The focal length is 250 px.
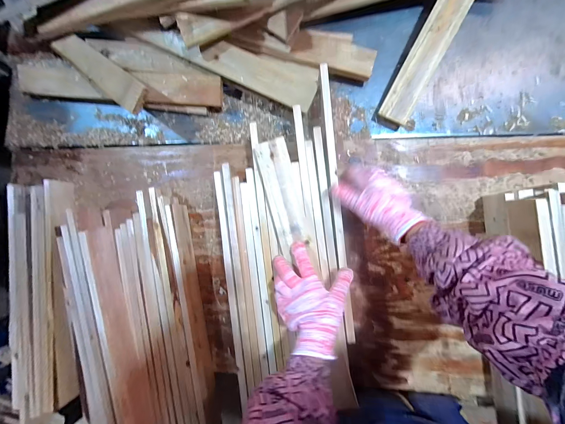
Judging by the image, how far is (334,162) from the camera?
18.35 inches

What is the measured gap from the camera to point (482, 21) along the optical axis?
529 mm

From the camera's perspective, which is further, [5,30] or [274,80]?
[5,30]

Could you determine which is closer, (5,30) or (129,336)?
(129,336)

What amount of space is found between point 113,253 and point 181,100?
36.0 centimetres

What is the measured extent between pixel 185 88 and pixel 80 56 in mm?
247

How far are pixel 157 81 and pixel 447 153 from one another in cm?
64.3

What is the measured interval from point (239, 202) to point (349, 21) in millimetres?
479

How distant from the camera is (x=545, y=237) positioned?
14.48 inches

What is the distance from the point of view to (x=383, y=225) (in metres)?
0.385

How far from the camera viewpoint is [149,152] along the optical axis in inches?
22.98

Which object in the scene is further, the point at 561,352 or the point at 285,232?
the point at 285,232

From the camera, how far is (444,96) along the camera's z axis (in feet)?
1.713

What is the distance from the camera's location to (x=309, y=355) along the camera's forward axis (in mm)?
361

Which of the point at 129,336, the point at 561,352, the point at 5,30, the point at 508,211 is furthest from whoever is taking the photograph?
the point at 5,30

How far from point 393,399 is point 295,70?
2.185 feet

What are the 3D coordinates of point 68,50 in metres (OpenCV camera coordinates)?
(-0.495, -0.372, 0.571)

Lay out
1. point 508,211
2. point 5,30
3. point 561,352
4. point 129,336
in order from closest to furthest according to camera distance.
1. point 561,352
2. point 508,211
3. point 129,336
4. point 5,30

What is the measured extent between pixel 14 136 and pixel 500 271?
3.423 feet

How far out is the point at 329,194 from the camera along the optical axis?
1.537ft

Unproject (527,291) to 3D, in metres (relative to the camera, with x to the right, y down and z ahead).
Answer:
(0.257, 0.083, 0.260)

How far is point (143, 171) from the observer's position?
58.0cm

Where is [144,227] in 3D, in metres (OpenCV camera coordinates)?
(-0.286, 0.032, 0.511)
